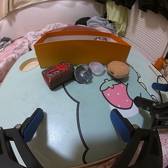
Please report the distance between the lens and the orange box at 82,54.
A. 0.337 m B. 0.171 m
B
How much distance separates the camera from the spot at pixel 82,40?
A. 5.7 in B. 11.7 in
A
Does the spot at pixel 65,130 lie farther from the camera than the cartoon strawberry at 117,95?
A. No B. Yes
A
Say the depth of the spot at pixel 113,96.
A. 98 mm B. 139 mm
B
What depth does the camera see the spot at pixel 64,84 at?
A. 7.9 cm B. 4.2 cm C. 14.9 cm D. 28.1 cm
C
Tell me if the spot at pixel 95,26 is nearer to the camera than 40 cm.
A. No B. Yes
A
